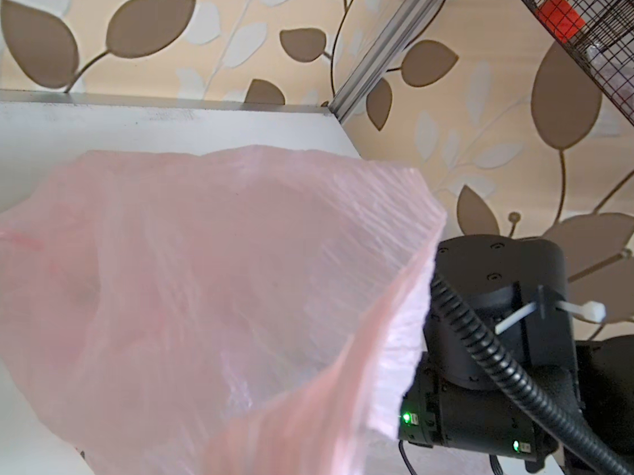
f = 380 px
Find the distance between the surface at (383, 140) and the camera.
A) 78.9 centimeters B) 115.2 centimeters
A

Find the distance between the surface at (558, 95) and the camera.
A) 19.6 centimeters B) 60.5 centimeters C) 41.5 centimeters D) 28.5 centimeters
B

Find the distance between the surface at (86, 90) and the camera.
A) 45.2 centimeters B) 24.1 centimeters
A

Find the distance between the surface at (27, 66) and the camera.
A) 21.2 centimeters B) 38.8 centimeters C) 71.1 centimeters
B

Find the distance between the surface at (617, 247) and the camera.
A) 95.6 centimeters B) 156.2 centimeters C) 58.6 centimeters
C

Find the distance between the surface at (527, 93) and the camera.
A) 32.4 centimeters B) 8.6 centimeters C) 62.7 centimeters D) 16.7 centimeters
C

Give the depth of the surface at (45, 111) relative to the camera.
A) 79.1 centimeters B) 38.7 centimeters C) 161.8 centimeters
B

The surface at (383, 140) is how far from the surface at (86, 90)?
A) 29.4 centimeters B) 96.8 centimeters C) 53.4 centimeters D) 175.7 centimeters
C

